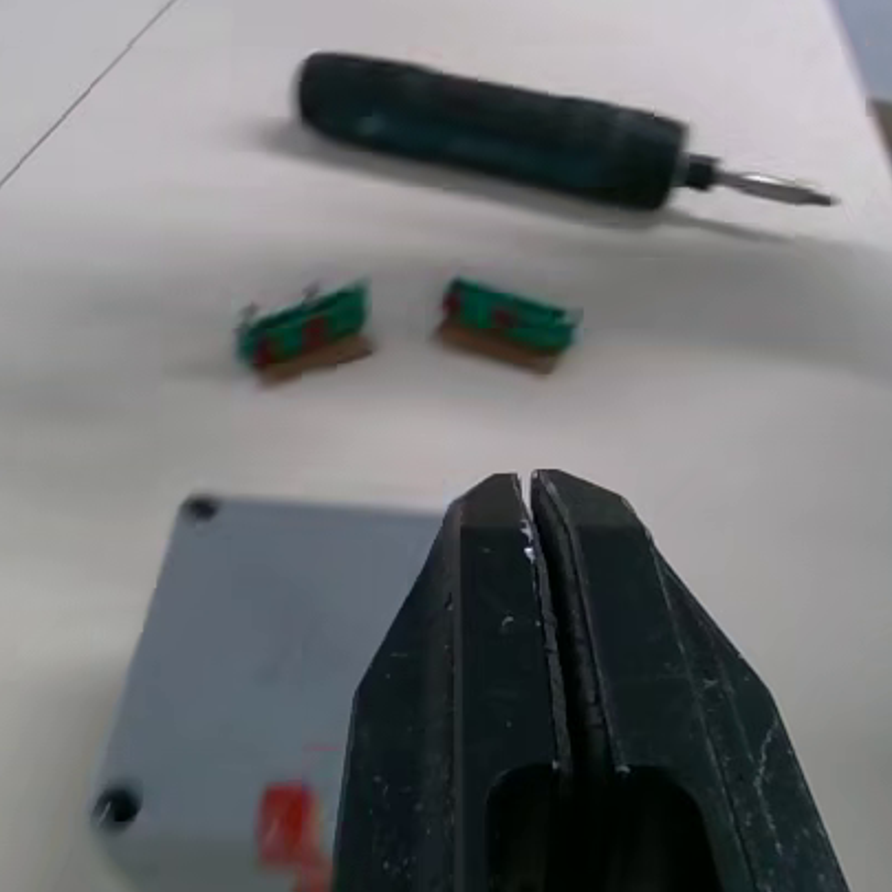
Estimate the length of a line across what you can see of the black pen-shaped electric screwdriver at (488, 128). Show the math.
True size ≈ 24.0 cm
Opposite edges: (298, 88), (835, 201)
Apparent size = √((835 − 298)² + (201 − 88)²) = 549 px
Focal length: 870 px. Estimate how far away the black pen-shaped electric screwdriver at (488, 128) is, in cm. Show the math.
Distance = focal length × true size / apparent size = 870 × 24.0 / 549 = 38.0 cm
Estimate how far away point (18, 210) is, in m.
0.348
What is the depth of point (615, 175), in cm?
35.7
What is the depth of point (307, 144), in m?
0.399
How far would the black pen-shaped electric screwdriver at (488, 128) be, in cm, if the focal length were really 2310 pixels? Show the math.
Distance = focal length × true size / apparent size = 2310 × 24.0 / 549 = 101.0 cm
